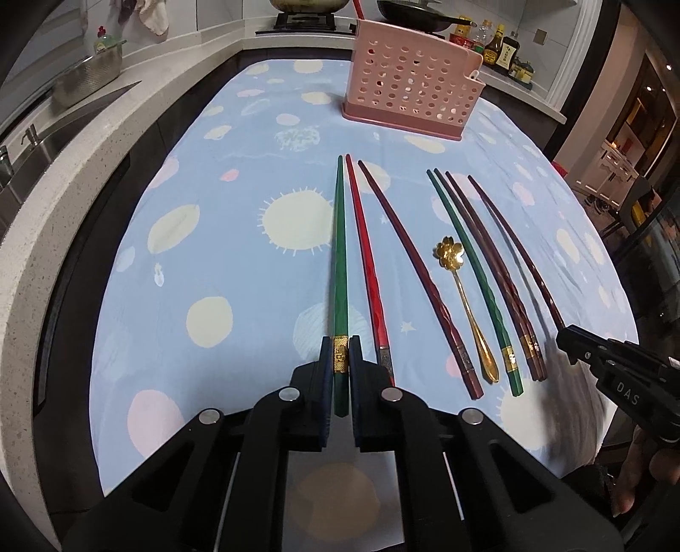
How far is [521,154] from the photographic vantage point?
0.361 meters

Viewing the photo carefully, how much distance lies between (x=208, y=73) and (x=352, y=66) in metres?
0.350

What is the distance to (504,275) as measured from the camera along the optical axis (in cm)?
20.1

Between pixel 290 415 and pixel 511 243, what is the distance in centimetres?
25.7

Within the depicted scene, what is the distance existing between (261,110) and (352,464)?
38.9cm

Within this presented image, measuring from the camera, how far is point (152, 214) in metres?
0.186

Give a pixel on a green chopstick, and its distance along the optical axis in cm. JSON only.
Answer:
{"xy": [340, 254], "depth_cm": 18.4}

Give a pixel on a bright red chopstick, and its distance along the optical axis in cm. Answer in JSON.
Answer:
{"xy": [365, 263], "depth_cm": 18.7}

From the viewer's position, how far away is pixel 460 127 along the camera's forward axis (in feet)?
1.032

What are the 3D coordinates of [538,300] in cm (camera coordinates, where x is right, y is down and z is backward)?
(18.5, 2.3, -19.4)

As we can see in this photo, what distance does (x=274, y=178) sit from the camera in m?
0.221

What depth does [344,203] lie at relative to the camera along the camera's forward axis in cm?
21.5

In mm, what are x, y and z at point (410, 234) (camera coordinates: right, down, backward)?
(58, -34, -209)

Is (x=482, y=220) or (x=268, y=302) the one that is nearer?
(x=268, y=302)

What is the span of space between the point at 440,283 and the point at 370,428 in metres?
0.144

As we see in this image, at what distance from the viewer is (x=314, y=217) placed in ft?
0.668

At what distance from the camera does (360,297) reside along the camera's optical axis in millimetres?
173

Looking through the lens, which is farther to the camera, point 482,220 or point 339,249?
point 482,220

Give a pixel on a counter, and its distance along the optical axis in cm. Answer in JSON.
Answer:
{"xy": [178, 263], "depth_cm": 16.6}

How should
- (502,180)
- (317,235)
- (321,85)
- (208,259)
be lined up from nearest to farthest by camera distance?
1. (208,259)
2. (317,235)
3. (502,180)
4. (321,85)
